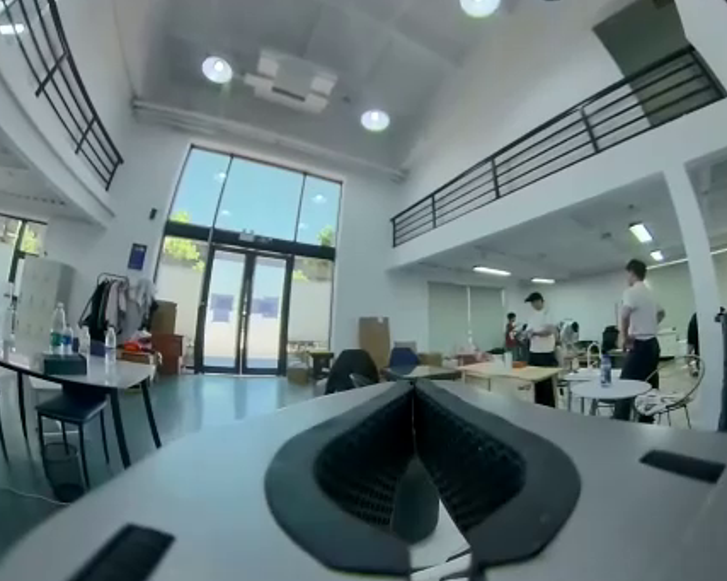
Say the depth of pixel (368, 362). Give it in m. ~2.944 m.
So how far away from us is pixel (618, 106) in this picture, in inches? ~67.6 in.
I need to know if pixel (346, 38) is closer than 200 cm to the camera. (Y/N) N.
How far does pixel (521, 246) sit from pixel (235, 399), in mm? ~5208 mm.
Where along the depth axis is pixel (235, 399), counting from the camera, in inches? ~140.0 in.
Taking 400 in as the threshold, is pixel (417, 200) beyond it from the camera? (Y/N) N.
